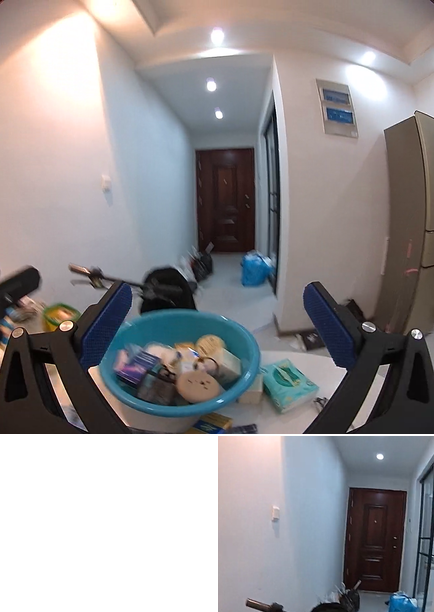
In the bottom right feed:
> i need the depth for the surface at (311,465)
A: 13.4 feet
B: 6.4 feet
B
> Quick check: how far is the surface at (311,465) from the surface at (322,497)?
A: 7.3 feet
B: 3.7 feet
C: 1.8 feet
C
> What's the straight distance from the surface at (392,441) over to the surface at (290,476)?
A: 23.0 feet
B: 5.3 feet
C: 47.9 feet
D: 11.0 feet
B
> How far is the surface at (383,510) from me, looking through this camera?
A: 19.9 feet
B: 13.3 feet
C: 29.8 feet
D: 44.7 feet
B
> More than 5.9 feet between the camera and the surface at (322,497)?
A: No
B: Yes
B
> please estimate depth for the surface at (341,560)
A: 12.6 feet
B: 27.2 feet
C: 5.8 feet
A
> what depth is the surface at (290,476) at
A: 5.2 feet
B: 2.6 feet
A
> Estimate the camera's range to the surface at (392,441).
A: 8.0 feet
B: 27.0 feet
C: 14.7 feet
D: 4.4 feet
A
